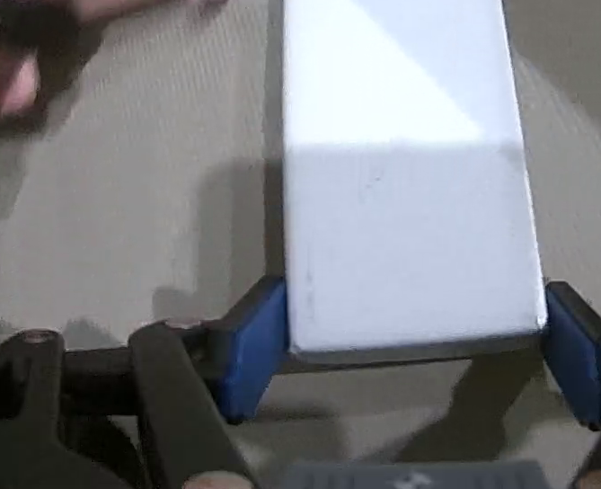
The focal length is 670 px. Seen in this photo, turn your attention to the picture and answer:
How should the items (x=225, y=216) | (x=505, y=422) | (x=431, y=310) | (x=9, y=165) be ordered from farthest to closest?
1. (x=9, y=165)
2. (x=225, y=216)
3. (x=505, y=422)
4. (x=431, y=310)

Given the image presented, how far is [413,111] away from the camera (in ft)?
0.443

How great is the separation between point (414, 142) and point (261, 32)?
0.321ft

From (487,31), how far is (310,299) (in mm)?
68

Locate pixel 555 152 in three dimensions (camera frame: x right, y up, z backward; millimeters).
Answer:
(69, 24, -172)

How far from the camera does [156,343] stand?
96 mm

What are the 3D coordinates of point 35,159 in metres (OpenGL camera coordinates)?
(-0.097, 0.027, -0.229)

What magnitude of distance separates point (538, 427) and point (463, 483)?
0.360 ft

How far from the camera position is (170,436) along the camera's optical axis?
7.3 centimetres

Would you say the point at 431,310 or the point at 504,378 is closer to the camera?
the point at 431,310

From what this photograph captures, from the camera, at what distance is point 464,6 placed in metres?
0.137

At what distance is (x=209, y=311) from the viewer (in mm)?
192

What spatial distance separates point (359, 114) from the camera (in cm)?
13.7

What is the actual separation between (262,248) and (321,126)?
0.061m

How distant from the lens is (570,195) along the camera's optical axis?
16.8 cm

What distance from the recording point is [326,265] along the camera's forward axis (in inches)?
5.12

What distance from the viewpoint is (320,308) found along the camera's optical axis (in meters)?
0.128

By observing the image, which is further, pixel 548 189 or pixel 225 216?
pixel 225 216

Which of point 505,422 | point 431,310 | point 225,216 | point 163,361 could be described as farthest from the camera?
point 225,216

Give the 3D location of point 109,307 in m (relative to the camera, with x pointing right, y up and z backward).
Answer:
(-0.060, -0.021, -0.204)

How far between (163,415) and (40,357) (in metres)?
0.023

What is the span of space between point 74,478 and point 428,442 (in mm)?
119

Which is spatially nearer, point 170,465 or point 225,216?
point 170,465
